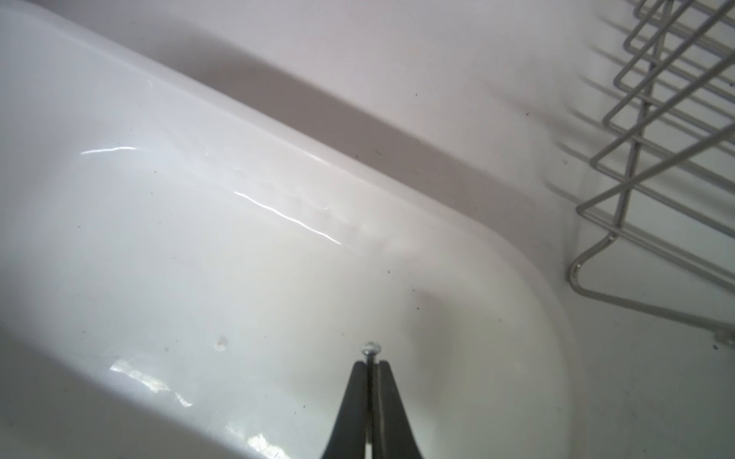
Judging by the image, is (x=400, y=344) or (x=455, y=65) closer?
(x=400, y=344)

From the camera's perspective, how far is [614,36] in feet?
0.597

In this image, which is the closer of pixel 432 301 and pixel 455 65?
pixel 432 301

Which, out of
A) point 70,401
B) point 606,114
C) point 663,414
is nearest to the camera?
point 70,401

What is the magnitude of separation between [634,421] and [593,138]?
0.153m

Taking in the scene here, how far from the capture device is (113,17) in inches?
5.83

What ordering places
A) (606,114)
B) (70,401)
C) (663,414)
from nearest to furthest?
(70,401), (663,414), (606,114)

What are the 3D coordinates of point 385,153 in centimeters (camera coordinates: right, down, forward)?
(1.0, -4.0, 15.0)

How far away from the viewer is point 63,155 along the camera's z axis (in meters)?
0.130

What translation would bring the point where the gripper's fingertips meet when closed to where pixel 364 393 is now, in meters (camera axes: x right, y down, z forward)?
(-0.002, -0.004, -0.017)

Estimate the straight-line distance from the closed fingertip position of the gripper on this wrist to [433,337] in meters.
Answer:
0.050

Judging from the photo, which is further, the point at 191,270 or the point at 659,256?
the point at 659,256

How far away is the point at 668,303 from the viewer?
0.496 ft

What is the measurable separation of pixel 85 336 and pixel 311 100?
6.11 inches

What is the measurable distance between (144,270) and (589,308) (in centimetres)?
23.7

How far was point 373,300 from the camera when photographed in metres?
0.133

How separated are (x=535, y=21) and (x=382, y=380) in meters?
0.232

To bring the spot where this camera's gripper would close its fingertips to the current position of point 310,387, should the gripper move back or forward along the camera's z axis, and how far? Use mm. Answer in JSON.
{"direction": "forward", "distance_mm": 29}

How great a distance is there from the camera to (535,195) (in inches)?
6.11

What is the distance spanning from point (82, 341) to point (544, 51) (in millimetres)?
304

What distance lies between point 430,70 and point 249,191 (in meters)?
0.130

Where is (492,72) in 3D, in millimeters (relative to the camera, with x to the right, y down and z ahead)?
(81, -95, 168)

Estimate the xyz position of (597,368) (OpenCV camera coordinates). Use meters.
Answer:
(0.126, 0.073, 0.141)

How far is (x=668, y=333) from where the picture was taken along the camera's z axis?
148 millimetres

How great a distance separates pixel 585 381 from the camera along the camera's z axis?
0.458 ft

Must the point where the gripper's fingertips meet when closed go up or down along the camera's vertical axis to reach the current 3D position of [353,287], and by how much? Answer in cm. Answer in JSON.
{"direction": "up", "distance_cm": 2.2}

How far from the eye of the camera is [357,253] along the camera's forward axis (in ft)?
0.445
